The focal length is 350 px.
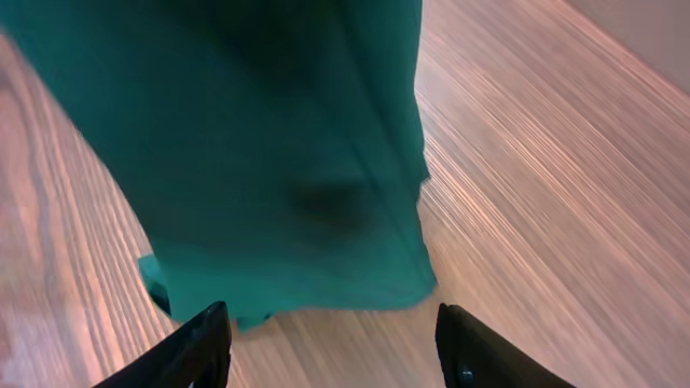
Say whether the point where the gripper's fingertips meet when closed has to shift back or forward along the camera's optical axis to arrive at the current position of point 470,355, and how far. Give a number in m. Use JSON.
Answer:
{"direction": "back", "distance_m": 0.020}

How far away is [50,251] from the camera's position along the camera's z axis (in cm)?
36.8

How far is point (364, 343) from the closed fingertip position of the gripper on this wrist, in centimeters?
23.6

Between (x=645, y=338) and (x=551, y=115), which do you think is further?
(x=551, y=115)

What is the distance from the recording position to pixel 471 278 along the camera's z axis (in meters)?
0.32

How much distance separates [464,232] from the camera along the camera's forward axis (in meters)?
0.33

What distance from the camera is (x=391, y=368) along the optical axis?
0.30 metres

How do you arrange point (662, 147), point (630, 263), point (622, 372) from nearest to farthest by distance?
point (622, 372) < point (630, 263) < point (662, 147)

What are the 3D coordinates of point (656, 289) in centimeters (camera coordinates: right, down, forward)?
(27.2, 8.4, 30.0)

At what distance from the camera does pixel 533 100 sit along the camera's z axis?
0.37 meters

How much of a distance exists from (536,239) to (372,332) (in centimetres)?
17.4

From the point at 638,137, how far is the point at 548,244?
0.15 meters

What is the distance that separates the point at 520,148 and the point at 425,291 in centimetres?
17.5

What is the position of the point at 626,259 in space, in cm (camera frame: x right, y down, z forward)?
(25.5, 6.0, 31.0)

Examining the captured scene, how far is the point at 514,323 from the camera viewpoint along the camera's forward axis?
302mm

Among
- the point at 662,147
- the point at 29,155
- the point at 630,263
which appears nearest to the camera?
the point at 630,263

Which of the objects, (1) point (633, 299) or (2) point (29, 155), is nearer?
(1) point (633, 299)

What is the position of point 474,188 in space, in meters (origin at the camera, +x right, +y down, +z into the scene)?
(0.131, -0.005, 0.344)

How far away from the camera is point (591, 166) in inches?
13.39

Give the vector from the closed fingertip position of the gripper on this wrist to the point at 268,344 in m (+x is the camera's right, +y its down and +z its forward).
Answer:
(-0.066, 0.103, 0.221)

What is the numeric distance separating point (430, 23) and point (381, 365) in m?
0.38

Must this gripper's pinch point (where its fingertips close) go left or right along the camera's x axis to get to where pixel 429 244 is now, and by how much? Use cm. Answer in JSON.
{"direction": "right", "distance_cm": 8.3}

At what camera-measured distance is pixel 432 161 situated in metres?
0.36

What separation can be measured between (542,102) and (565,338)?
0.23 meters

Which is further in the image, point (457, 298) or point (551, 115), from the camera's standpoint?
point (551, 115)

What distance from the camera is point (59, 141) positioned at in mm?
413
